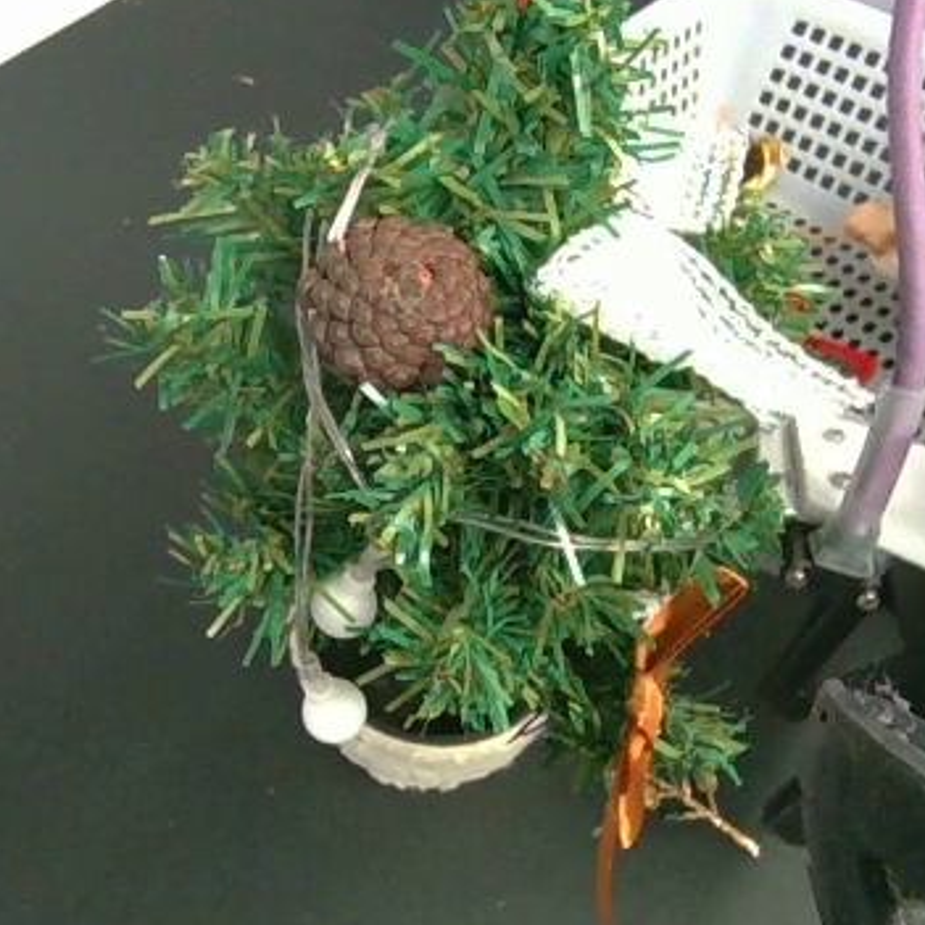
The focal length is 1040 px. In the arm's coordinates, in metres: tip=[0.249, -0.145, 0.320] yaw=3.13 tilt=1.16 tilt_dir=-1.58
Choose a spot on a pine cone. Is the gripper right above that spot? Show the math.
Pine cone: at (401, 293)
Where the gripper would land: below the image
Error right in the image ≈ 0.014 m
Error up in the image ≈ 0.111 m
Image right, in the arm's axes = (cos(yaw), sin(yaw)) = (cos(3.13), sin(3.13)) = (-1.000, 0.012)
Image up, in the arm's axes = (-sin(yaw), cos(yaw)) = (-0.012, -1.000)
Move = error right × image right + error up × image up = 0.014 × (-1.000, 0.012) + 0.111 × (-0.012, -1.000) = (-0.015, -0.111) m
Goal = tip + move = (0.249, -0.145) + (-0.015, -0.111) = (0.234, -0.256) m
Distance to move = √((-0.015)² + (-0.111)²) = 0.112 m
Lined up (within 0.02 m)? 0.112 ≥ 0.02, so no
